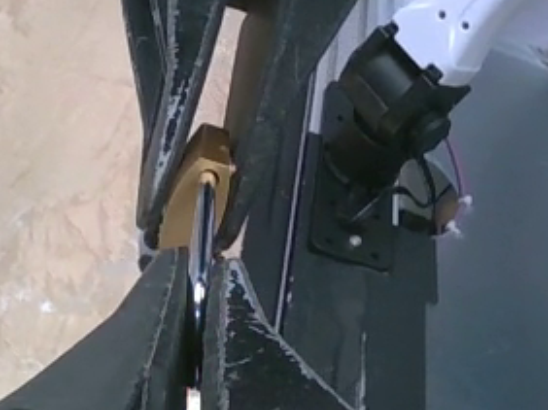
Between pixel [309, 220] and pixel [533, 191], what's the distance? (Unit: centimeters) A rough figure will do.
=> 25
Out of pixel [331, 78] and pixel [309, 220], which one is the farther away?
=> pixel [331, 78]
Where along the depth axis is pixel [533, 191], counting from the camera? (Unit: centimeters) A rough figure will do.
=> 74
